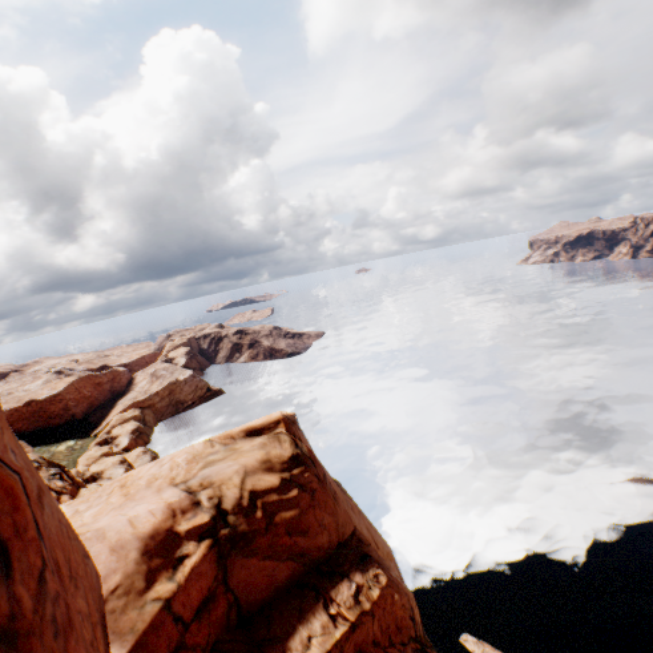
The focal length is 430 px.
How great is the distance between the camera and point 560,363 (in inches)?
3028

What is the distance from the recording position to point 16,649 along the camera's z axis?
3.85 meters

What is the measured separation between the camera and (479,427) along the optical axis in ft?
197

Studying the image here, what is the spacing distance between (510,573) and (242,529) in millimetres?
28453

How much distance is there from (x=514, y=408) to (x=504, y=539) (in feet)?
90.1

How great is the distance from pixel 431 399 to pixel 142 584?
6310 cm

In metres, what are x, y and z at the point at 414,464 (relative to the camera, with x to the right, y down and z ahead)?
(10.65, 16.99, 53.96)

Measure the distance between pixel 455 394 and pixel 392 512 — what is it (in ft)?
104

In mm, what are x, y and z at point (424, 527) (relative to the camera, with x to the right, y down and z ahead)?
(9395, 19410, 42806)

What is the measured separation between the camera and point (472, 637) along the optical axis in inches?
1209

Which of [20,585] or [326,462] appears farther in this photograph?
[326,462]

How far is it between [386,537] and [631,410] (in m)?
37.6

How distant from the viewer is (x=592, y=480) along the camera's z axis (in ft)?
148

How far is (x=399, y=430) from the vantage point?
63.6 m

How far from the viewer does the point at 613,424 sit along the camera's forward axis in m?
54.4

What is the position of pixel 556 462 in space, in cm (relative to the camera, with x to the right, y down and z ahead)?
(2523, 1492, 4914)

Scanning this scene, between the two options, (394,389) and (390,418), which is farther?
(394,389)

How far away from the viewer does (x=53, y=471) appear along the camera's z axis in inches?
2101

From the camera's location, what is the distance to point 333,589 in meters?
17.0

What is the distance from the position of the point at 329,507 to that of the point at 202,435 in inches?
2403

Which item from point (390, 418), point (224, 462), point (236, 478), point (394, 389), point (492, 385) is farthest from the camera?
point (394, 389)

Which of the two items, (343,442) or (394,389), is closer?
(343,442)

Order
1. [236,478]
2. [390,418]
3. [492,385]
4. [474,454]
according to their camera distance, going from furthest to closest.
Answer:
[492,385], [390,418], [474,454], [236,478]
